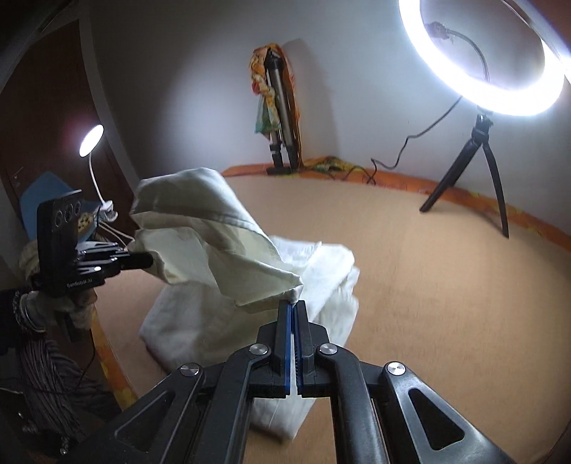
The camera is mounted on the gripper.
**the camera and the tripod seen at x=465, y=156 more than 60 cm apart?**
no

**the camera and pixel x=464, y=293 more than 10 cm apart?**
yes

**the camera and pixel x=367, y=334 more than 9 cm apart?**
yes

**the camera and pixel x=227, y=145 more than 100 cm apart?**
no

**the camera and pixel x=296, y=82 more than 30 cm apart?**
yes

